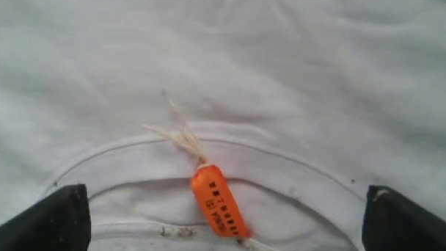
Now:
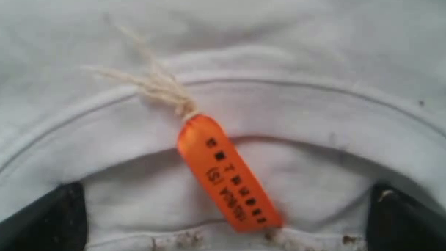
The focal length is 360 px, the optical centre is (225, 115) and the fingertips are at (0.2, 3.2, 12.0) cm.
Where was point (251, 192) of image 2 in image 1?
[232, 216]
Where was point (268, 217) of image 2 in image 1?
[240, 231]
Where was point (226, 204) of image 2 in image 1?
[214, 221]
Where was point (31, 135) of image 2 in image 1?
[98, 149]
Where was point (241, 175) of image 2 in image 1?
[228, 205]
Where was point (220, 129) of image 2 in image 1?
[220, 173]
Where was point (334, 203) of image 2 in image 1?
[286, 231]
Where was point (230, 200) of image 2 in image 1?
[217, 219]
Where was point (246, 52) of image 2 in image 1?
[247, 129]
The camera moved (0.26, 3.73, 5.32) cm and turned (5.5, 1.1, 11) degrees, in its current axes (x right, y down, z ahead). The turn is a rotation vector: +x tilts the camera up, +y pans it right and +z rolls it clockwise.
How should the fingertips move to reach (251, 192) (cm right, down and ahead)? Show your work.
In image 1: (232, 216)
Lens distortion: small
Corrected for the turn = (232, 216) rotated by (-5.5, -1.1, -11) degrees = (248, 251)
Shift in y = 251 - 192 = 59 px
Pixels from centre = 251 - 115 = 136 px
Depth = (focal length · move down - pixels from centre · move ahead) / shift = (360 · 3.73 - 136 · 5.32) / 59 = (1342.8 - 723.52) / 59 = 619.28 / 59 = 10.5 cm
Right of the camera = (x - centre x) · depth / focal length = (251 - 225) · 10.5 / 360 = 0.8 cm
Down from the camera = (y - centre y) · depth / focal length = (192 - 115) · 10.5 / 360 = 2.2 cm
Offset = (right, down, depth) - fingertips = (0.8, 2.2, 10.5) - (0.2, 3.2, 12.0) = (0.6, -1.0, -1.5) cm
If I closed now, would that point be between the fingertips? maybe
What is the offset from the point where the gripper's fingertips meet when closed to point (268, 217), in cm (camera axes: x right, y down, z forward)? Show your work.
In image 1: (240, 231)
Lens distortion: small
Corrected for the turn = (240, 231) rotated by (-5.5, -1.1, -11) degrees = (260, 266)
Shift in y = 266 - 217 = 49 px
Pixels from centre = 266 - 115 = 151 px
Depth = (focal length · move down - pixels from centre · move ahead) / shift = (360 · 3.73 - 151 · 5.32) / 49 = (1342.8 - 803.32) / 49 = 539.48 / 49 = 11.0 cm
Right of the camera = (x - centre x) · depth / focal length = (268 - 225) · 11.0 / 360 = 1.3 cm
Down from the camera = (y - centre y) · depth / focal length = (217 - 115) · 11.0 / 360 = 3.1 cm
Offset = (right, down, depth) - fingertips = (1.3, 3.1, 11.0) - (0.2, 3.2, 12.0) = (1.1, -0.1, -1.0) cm
If I closed now, would that point be between the fingertips? yes
